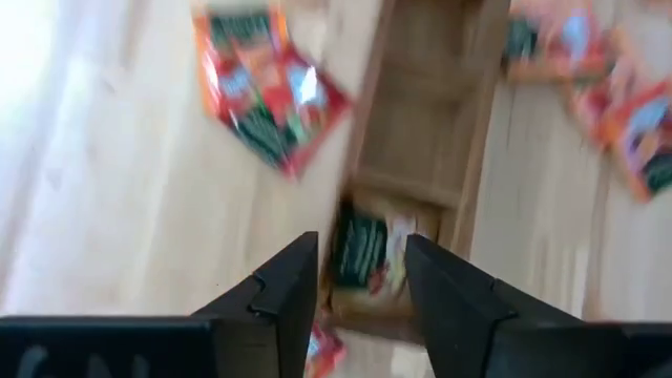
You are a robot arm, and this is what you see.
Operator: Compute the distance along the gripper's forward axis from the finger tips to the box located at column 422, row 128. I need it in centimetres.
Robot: 14.7
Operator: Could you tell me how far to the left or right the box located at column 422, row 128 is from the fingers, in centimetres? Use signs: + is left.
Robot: -4.9
